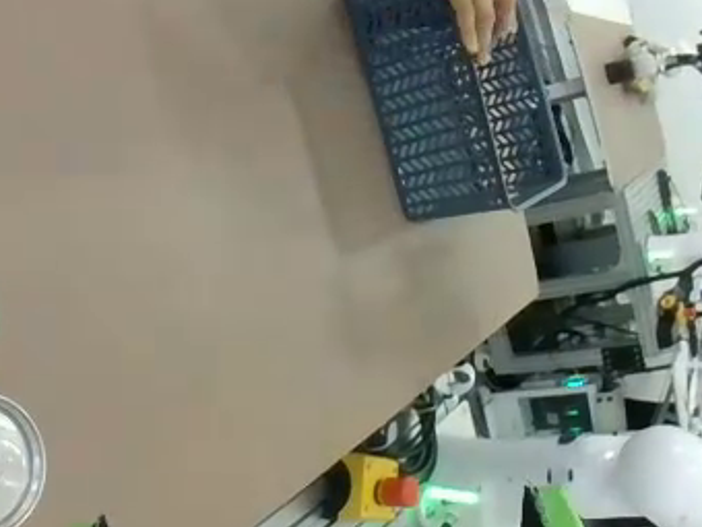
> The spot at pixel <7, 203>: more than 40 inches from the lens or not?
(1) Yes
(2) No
(2)
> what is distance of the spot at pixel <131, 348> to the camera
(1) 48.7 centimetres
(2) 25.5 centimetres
(1)
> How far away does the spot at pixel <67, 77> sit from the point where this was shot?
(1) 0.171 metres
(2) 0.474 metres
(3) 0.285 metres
(2)
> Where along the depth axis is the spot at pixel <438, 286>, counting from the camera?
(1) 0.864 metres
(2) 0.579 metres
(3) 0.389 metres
(1)
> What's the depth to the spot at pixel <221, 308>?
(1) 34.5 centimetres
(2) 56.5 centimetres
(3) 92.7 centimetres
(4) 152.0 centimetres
(2)
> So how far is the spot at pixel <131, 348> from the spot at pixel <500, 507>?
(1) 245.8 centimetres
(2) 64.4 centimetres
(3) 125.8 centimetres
(2)
